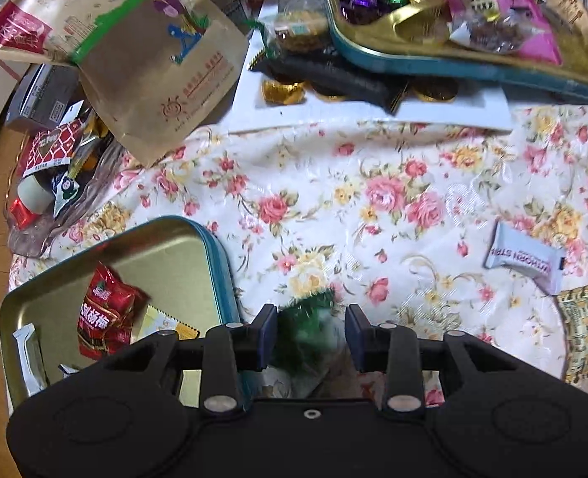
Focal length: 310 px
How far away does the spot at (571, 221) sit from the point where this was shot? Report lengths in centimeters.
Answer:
17.2
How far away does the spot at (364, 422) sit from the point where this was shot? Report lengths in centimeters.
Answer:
5.5
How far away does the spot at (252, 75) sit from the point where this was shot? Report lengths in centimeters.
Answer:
25.7
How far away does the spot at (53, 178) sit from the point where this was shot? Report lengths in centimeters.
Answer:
26.6
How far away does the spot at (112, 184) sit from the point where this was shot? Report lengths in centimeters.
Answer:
26.2
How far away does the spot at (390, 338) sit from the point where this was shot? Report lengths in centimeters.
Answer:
9.1
